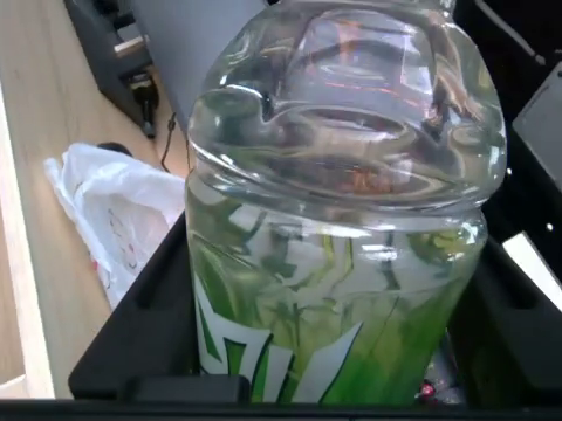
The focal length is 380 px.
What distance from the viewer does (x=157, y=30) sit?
0.886m

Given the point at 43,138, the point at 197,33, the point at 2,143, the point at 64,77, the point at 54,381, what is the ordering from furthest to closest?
the point at 197,33, the point at 64,77, the point at 43,138, the point at 2,143, the point at 54,381

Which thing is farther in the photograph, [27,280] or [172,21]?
[172,21]

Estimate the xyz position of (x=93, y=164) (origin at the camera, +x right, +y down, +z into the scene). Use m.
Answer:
(-0.227, -0.056, 0.470)

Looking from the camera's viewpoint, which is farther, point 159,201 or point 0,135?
point 159,201

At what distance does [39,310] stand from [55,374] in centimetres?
5.2

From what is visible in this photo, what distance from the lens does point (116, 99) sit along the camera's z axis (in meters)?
0.823

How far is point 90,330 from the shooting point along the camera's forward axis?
365mm

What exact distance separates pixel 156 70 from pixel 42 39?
27.2 centimetres

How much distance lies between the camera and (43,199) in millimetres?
390

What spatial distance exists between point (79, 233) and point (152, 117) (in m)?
0.620

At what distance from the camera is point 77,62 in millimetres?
734

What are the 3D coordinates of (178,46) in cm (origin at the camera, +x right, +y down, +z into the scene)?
(-23.2, -37.1, 87.3)

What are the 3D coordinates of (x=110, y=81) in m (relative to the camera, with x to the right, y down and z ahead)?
(-0.369, -0.280, 0.841)

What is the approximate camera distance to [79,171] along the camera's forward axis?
0.447 metres

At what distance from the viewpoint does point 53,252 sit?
14.36 inches

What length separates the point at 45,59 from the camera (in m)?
0.585

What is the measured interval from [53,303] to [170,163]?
0.633m

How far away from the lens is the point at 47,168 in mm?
397

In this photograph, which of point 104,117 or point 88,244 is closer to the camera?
point 88,244

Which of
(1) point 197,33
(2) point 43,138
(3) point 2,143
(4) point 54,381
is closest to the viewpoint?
(4) point 54,381

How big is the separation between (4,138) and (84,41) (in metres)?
0.533

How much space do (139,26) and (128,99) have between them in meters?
0.171
